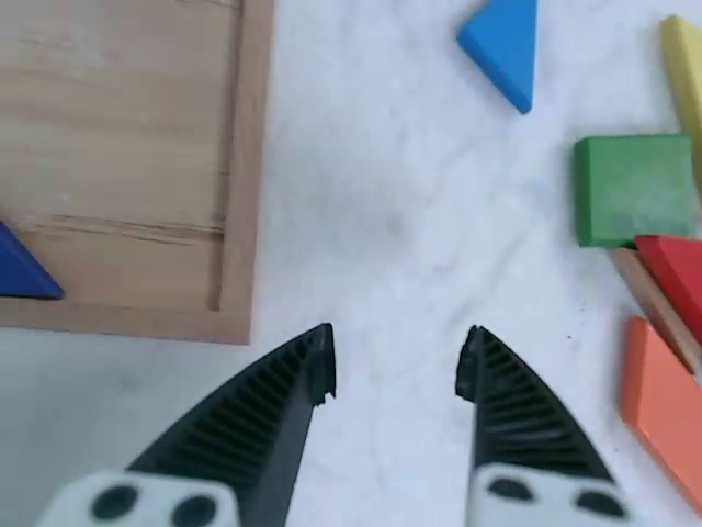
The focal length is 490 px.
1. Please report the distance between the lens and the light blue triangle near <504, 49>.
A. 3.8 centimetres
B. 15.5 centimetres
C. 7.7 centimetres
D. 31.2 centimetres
B
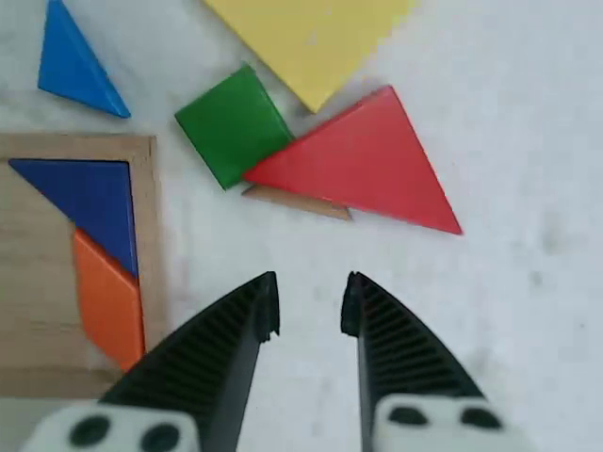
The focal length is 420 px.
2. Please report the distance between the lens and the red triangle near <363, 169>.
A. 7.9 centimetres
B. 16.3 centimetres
B
